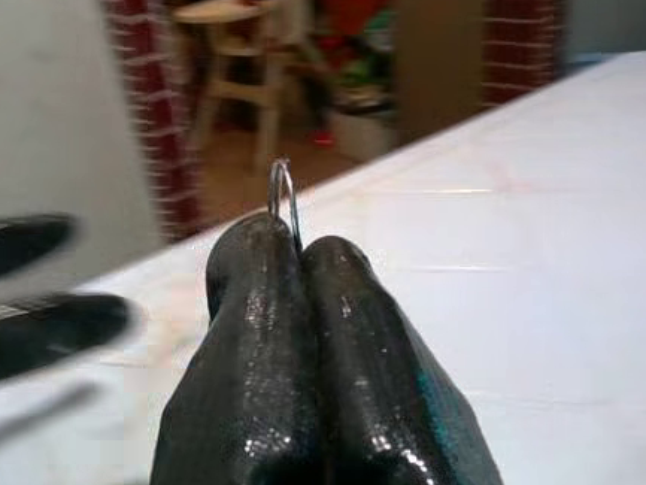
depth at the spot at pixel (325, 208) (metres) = 0.460
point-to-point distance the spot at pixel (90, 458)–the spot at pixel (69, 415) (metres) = 0.035
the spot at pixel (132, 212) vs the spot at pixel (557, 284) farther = spot at pixel (132, 212)
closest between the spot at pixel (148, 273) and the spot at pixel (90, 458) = spot at pixel (90, 458)
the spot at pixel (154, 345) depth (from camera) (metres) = 0.336
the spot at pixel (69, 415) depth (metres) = 0.296
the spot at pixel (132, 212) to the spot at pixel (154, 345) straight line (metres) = 0.558
